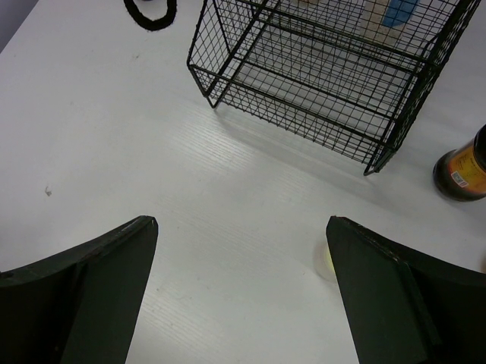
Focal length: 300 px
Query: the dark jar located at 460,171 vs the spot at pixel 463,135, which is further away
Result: spot at pixel 463,135
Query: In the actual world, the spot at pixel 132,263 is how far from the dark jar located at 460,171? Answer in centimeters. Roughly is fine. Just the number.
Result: 35
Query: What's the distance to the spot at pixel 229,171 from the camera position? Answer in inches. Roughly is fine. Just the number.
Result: 17
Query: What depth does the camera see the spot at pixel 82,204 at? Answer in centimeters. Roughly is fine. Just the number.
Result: 47
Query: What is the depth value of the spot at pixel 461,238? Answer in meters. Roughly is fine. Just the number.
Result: 0.36
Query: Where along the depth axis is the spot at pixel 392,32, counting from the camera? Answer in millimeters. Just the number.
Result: 379
